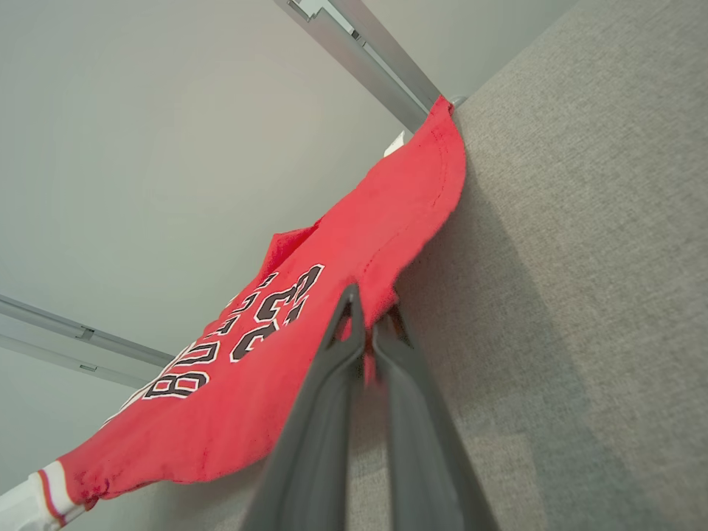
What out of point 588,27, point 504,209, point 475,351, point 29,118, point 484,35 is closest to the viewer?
point 475,351

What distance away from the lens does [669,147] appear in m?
0.14

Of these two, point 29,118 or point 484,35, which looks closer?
point 484,35

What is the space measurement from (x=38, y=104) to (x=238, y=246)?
41.2 centimetres

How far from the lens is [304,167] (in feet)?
2.17

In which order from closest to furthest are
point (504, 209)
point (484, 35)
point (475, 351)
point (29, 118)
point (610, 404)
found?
point (610, 404) → point (475, 351) → point (504, 209) → point (484, 35) → point (29, 118)

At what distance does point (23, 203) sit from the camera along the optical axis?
2.343 feet

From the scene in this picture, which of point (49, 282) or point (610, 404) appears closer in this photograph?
point (610, 404)

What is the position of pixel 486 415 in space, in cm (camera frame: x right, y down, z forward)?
(5.4, 6.1, 14.7)

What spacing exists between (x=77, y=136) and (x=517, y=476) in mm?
785

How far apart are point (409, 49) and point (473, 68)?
102mm

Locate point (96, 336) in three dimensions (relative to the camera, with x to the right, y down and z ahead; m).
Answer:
(-0.703, 0.195, 0.986)

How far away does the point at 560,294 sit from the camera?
0.484 feet

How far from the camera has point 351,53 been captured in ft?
1.73

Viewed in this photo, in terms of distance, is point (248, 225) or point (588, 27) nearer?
point (588, 27)

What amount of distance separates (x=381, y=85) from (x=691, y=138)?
49.0cm

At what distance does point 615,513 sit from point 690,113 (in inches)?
6.06

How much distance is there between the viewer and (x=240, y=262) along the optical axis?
0.84 meters

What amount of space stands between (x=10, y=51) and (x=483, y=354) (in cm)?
76.8

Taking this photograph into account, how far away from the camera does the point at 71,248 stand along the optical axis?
800mm

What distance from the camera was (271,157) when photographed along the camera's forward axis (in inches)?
25.49

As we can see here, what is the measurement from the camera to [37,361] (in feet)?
2.79

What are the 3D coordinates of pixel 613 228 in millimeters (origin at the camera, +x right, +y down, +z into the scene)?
(104, -15, 144)
